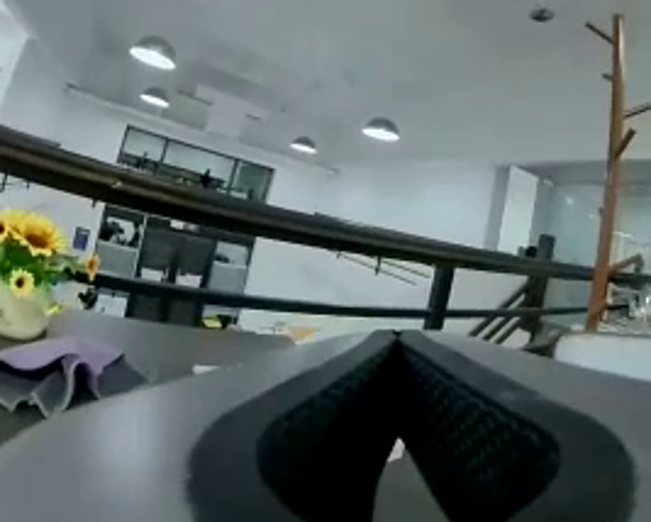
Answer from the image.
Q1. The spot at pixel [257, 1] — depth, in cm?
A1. 386.4 cm

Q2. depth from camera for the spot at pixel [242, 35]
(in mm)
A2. 4724 mm

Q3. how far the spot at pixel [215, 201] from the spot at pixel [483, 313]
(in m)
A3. 1.015 m

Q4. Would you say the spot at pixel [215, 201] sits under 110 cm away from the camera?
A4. Yep

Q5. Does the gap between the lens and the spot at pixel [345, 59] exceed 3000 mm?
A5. Yep

